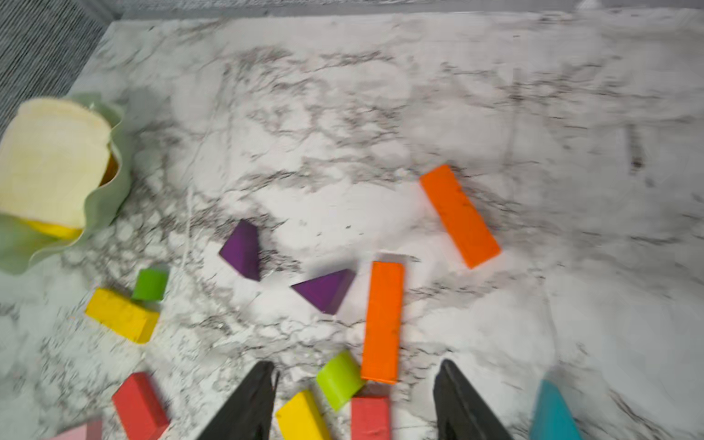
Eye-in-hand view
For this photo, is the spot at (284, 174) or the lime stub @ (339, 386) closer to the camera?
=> The lime stub @ (339, 386) is nearer the lens.
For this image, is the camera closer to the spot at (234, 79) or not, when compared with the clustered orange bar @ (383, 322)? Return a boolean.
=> False
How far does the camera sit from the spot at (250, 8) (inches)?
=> Close to 18.4 in.
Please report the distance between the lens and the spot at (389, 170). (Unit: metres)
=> The camera is 0.319 m from the spot at (389, 170).
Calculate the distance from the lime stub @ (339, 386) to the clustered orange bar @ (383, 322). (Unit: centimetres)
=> I'd say 5.8 cm.
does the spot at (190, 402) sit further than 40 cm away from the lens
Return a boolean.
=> False
